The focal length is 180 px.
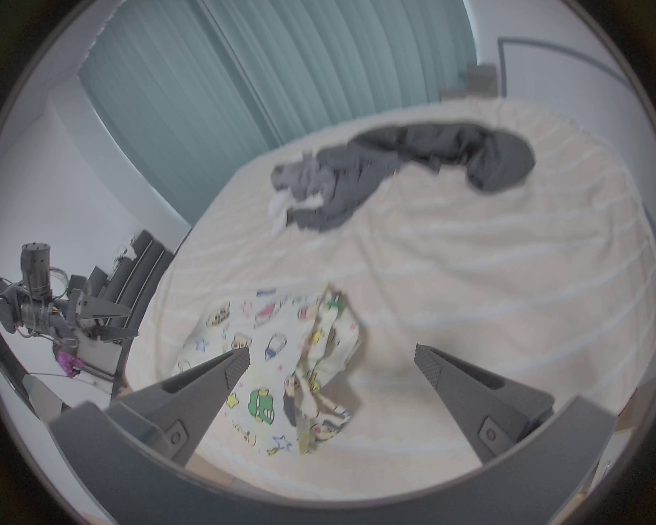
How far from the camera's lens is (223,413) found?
17.9 centimetres

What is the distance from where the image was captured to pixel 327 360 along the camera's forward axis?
0.594 feet

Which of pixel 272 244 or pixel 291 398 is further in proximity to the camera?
pixel 272 244

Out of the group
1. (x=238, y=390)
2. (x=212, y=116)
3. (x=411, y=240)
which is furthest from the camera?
(x=212, y=116)

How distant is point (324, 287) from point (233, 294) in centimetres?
22.2

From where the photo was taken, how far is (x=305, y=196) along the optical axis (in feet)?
1.259

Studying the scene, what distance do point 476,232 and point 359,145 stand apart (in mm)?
378

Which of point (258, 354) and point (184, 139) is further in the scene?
point (184, 139)

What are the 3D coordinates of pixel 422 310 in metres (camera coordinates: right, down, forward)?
(0.123, 0.062, 0.209)

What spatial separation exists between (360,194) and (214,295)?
0.414m

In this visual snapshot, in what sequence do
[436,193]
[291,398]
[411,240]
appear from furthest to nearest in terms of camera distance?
[436,193] → [411,240] → [291,398]

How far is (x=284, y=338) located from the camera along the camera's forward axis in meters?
0.206

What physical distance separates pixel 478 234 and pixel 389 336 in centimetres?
21.7

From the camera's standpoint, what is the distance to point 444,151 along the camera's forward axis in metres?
0.312

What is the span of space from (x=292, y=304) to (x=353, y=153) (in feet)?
1.146

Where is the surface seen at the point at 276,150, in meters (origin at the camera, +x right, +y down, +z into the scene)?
(-0.346, -0.756, 1.045)

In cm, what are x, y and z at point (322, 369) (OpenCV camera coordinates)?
(-0.6, 11.3, 17.1)

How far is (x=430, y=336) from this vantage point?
188mm

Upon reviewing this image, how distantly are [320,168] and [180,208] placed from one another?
7.750 ft

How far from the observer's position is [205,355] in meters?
0.228

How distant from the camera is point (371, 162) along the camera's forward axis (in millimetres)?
388

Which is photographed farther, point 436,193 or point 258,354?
point 436,193

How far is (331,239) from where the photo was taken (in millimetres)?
342
